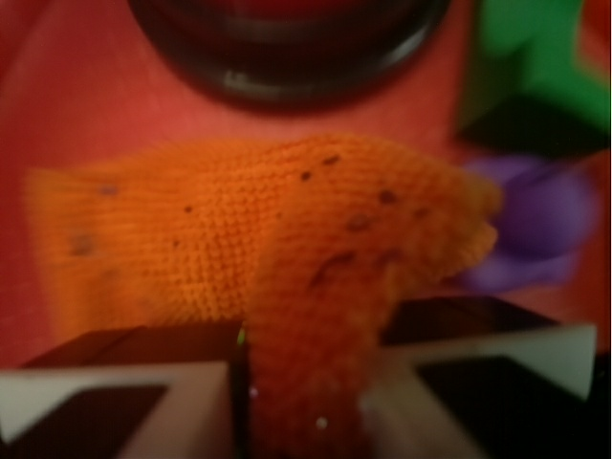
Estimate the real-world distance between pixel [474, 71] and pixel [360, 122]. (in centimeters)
The real-world distance between pixel [474, 71] and pixel [360, 122] is approximately 3.4 cm.

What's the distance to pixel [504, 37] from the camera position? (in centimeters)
Measured from the camera, pixel [504, 37] is 7.3 cm away.

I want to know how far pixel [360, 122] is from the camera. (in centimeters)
From where the picture was taken, pixel [360, 122] is about 9.1 cm away.

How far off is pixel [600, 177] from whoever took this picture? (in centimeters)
Pixel [600, 177] sits 8.9 cm from the camera.

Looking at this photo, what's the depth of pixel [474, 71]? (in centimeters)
Pixel [474, 71] sits 8.3 cm from the camera.

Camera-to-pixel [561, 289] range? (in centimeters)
The estimated depth of pixel [561, 289] from the camera is 8.7 cm.

